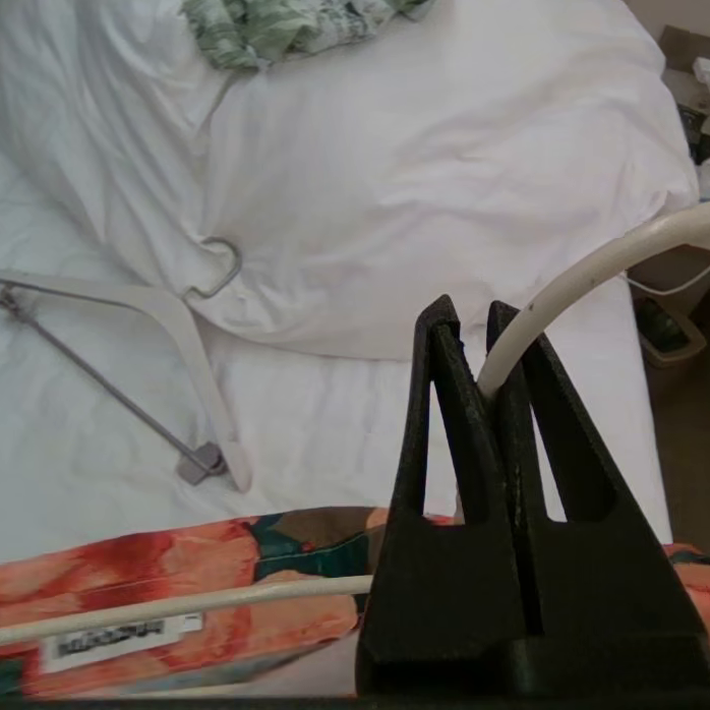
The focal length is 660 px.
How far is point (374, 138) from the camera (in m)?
0.774
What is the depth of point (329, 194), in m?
0.781
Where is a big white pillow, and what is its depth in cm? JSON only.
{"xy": [413, 167], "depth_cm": 79.0}
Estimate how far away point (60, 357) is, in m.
0.811
